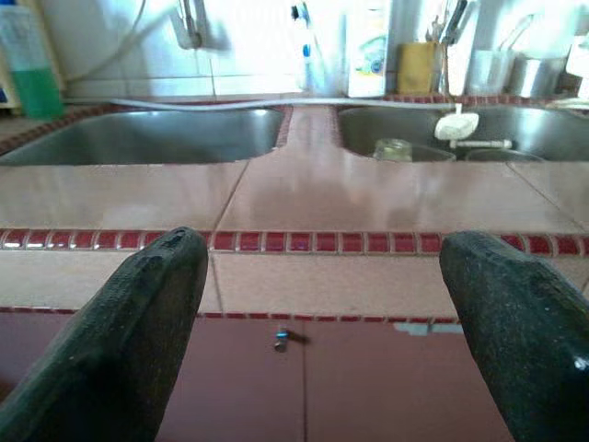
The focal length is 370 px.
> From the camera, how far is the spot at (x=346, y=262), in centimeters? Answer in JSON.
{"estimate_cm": 27.3}
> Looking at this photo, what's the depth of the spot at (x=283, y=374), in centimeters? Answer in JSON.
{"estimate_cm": 44.4}
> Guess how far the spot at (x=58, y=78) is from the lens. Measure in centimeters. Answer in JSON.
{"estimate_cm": 76.5}
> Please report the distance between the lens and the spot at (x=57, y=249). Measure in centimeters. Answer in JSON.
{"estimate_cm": 29.4}
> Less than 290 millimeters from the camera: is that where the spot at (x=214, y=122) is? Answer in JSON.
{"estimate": false}
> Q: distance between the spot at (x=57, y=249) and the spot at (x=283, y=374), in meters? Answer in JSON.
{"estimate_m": 0.286}
